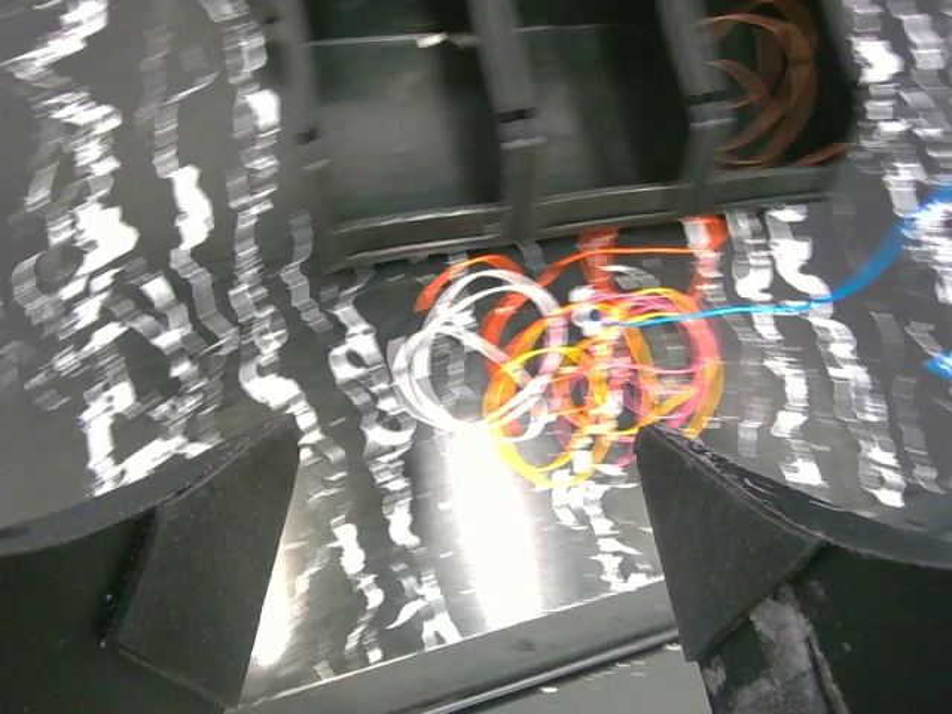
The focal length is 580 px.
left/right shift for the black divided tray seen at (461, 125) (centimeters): 1 left
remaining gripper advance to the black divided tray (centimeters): 30
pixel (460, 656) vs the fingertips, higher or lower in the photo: lower
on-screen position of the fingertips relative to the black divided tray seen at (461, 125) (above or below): below
